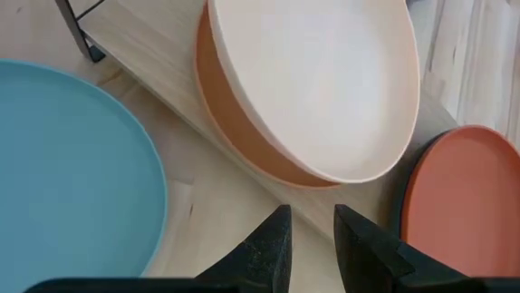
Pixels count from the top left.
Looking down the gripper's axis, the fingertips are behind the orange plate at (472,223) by 16.1 centimetres.
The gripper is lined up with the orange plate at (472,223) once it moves 17.6 centimetres to the right and 10.5 centimetres down.
